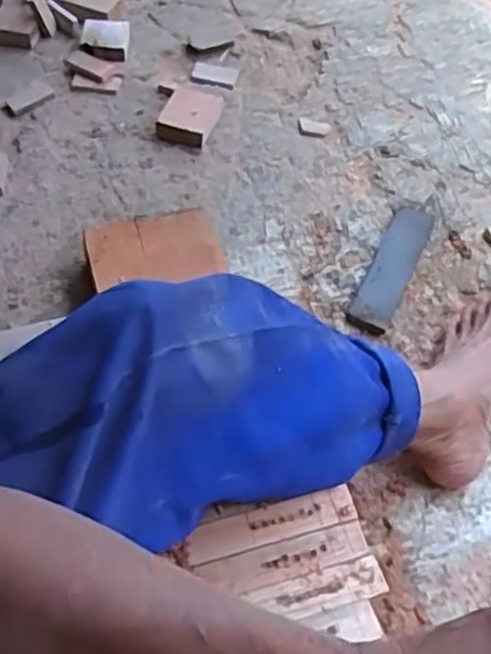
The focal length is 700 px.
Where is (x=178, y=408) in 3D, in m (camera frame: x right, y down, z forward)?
(-0.045, 0.051, 0.462)

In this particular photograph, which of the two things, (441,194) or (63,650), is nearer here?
(63,650)

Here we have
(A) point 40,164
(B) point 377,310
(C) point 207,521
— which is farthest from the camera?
(A) point 40,164

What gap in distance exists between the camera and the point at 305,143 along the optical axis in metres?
1.020

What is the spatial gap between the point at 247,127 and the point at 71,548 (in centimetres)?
80.5

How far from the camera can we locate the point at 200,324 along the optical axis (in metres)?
0.477

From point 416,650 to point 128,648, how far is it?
5.11 inches

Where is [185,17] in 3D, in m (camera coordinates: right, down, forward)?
(-0.105, -0.533, 1.157)

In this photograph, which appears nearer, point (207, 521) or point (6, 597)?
point (6, 597)

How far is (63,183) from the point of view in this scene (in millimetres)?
925

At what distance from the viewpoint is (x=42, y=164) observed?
940mm

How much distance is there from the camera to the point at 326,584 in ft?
1.875

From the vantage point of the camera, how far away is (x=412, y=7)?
3.934 ft

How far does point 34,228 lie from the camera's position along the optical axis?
887 millimetres

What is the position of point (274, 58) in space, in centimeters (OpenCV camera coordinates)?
(4.4, -44.1, 111.9)

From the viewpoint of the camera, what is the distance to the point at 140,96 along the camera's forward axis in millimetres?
1035

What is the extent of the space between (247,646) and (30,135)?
2.695 feet

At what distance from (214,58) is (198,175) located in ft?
0.876

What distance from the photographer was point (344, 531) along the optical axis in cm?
59.2

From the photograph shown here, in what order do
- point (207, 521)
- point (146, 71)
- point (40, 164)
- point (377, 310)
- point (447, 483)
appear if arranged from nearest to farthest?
1. point (207, 521)
2. point (447, 483)
3. point (377, 310)
4. point (40, 164)
5. point (146, 71)

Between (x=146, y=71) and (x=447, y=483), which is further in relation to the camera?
(x=146, y=71)

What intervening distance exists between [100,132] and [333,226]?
1.184ft

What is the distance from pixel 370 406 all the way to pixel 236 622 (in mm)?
312
